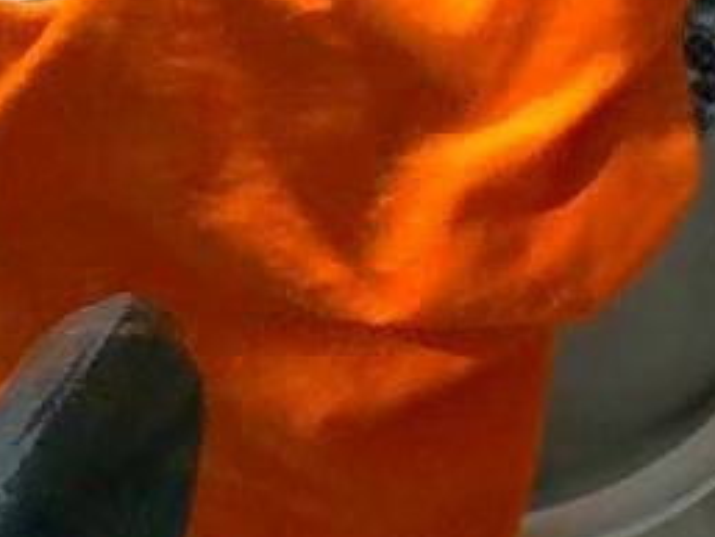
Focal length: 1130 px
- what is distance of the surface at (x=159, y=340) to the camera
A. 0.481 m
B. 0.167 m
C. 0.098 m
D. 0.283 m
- C.
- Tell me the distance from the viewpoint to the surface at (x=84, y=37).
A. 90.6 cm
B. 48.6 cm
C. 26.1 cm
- C.
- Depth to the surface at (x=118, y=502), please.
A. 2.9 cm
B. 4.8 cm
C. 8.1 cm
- C.
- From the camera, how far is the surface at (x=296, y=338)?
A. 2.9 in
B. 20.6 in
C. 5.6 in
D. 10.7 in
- D.
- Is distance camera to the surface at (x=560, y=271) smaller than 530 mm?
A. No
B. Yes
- B.
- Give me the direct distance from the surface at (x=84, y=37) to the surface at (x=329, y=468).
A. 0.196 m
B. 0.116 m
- B.
